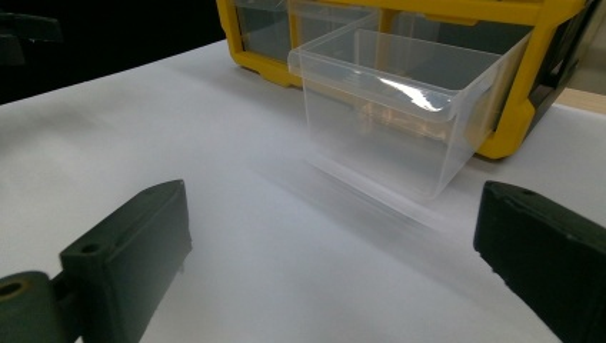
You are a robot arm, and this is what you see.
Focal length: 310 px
The surface at (x=436, y=259) sits 8 in from the camera.
From the camera's viewpoint, the farther of the surface at (x=425, y=93) and the surface at (x=270, y=180) is the surface at (x=270, y=180).
The camera's distance to the surface at (x=472, y=89) comes out to 6 in.
The surface at (x=559, y=156) has a depth from the camera of 10 in.
The distance between the lens and the surface at (x=446, y=92) is 6 in.
Measured from the camera, the surface at (x=465, y=249) is 8 in away.
The surface at (x=436, y=259) lies at a distance from the surface at (x=446, y=92) of about 4 in.
